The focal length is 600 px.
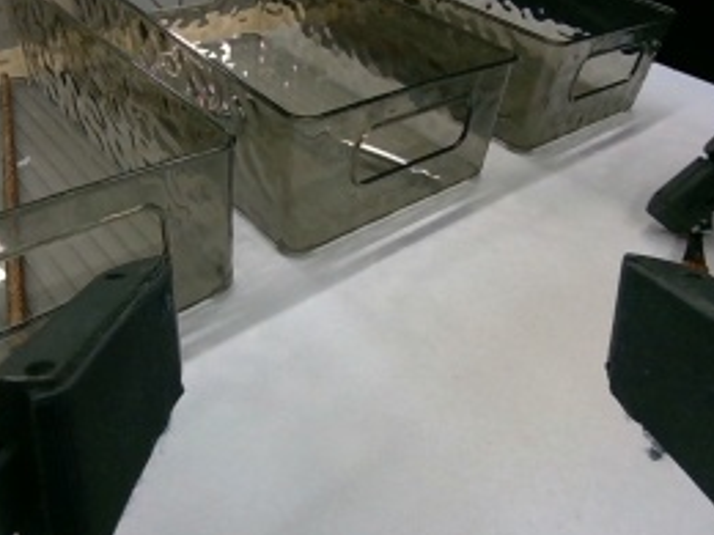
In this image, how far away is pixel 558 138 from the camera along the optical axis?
419 millimetres

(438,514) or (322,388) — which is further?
(322,388)

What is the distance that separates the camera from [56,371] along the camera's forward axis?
2.60 inches

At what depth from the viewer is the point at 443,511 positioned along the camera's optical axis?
202 millimetres

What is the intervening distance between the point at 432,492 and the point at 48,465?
164mm

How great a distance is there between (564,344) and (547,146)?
0.617ft

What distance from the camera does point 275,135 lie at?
0.254 m

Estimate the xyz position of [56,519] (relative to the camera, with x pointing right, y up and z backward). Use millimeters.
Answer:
(-34, -29, -68)

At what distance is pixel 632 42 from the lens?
15.87 inches

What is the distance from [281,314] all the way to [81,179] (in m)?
0.145

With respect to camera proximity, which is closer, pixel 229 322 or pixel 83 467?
pixel 83 467

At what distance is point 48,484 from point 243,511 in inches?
5.49

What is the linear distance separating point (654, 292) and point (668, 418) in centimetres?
1.8

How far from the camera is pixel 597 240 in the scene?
13.08 inches

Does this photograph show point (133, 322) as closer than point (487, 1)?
Yes

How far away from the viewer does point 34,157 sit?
1.084 ft

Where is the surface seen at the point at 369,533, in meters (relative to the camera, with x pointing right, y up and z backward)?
(0.004, -0.086, -0.194)

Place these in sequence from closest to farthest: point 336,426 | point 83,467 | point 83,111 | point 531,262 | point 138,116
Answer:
point 83,467 → point 336,426 → point 138,116 → point 531,262 → point 83,111

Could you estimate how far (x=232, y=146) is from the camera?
0.224 metres

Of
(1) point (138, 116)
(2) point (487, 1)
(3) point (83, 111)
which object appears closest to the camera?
(1) point (138, 116)

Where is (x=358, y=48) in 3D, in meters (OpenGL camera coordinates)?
(0.001, 0.155, -0.415)

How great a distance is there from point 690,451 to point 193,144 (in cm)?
21.8

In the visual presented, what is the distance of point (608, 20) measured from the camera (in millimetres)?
463
